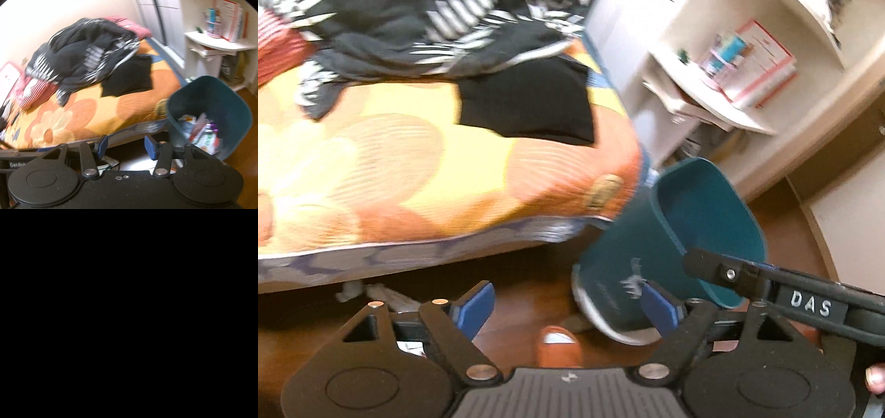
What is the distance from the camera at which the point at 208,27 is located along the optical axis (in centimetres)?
44.9

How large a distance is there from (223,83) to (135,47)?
0.398 m

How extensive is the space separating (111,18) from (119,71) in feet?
3.426

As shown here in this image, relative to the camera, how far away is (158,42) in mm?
1228

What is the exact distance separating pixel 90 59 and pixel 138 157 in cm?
61.2

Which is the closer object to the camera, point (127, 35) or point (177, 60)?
point (127, 35)

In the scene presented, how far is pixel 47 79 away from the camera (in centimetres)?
57.6

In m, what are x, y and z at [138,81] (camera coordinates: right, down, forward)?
(0.040, -0.104, 0.438)

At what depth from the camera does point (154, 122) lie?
456 mm

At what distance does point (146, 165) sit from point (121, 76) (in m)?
0.510

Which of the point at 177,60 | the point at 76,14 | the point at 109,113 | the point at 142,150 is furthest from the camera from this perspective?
the point at 76,14

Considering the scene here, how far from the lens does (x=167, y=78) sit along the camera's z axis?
1.423 feet

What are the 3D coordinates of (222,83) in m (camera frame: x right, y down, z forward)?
(0.300, -0.083, 0.283)

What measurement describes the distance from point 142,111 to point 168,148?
1.096 feet

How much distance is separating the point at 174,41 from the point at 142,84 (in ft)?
2.573

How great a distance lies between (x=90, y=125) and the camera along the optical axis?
0.448 meters

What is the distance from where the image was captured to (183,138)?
0.248m

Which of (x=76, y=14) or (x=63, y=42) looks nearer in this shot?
(x=63, y=42)

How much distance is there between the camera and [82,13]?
44.06 inches

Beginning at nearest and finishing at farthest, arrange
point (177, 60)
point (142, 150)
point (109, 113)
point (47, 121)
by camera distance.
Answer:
point (109, 113), point (47, 121), point (142, 150), point (177, 60)

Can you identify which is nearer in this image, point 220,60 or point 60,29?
point 220,60

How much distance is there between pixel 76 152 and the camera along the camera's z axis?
0.082 meters

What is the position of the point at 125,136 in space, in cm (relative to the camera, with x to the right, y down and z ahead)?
(-0.5, 11.7, 51.4)
